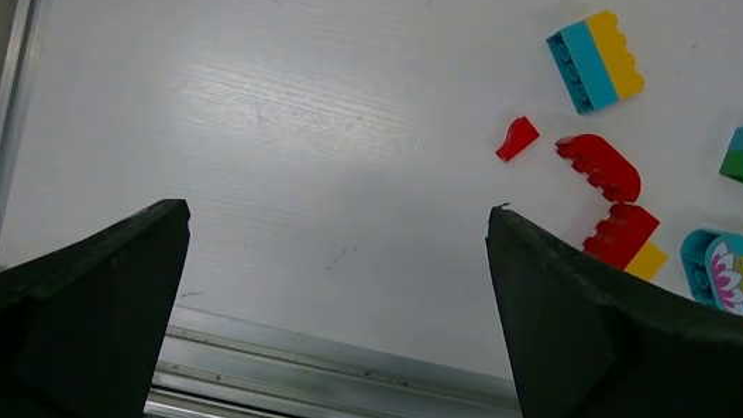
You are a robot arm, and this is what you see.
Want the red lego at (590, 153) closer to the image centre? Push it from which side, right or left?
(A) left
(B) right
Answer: (B)
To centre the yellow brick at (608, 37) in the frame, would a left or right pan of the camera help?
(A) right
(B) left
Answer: (A)
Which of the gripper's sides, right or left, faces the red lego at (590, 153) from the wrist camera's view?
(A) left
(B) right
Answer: (B)
